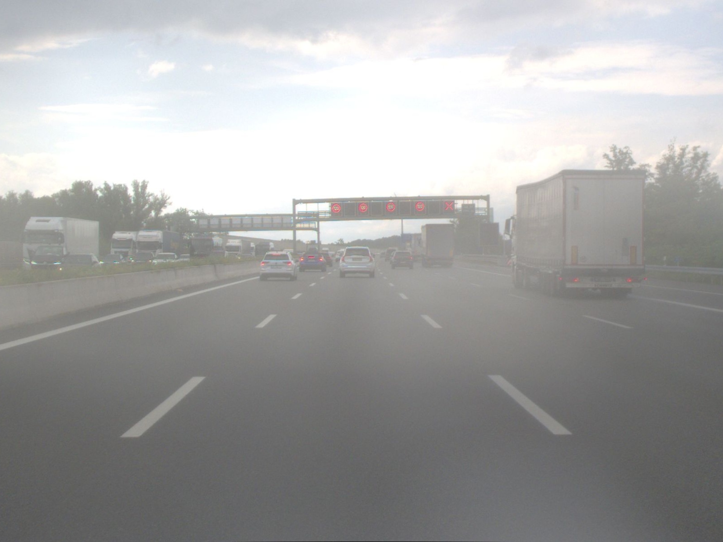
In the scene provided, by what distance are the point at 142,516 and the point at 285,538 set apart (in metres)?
1.00

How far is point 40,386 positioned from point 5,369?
8.91 feet

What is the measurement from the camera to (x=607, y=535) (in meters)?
8.33

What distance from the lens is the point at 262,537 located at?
8005mm

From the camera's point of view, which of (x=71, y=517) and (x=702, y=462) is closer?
(x=71, y=517)

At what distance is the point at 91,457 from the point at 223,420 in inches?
102

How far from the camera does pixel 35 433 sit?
41.8 feet

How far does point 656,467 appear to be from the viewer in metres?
10.8

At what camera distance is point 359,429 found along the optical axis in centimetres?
1301

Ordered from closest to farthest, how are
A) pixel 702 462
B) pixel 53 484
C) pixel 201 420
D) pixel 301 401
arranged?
pixel 53 484 < pixel 702 462 < pixel 201 420 < pixel 301 401

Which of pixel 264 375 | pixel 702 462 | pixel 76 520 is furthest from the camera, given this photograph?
pixel 264 375

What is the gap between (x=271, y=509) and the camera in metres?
9.08

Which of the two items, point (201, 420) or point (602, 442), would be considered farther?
point (201, 420)

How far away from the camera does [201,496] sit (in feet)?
31.0

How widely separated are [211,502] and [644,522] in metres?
2.53

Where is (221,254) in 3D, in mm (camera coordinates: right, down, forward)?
(-6850, -827, 75501)

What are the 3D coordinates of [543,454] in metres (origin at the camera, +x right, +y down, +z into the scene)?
(1.32, 1.32, 11.24)

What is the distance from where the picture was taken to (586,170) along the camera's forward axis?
46678 millimetres

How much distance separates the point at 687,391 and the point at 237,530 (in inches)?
367

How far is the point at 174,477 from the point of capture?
33.4ft

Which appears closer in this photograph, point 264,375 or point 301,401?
point 301,401

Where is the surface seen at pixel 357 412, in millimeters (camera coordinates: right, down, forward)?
(-34, 1295, 14292)

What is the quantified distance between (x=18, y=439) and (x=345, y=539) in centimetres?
517
